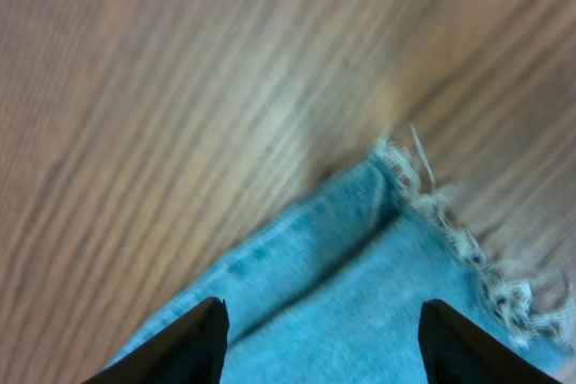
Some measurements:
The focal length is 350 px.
Straight-line range from the fingertips to the cyan cloth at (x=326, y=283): 8.6 cm.
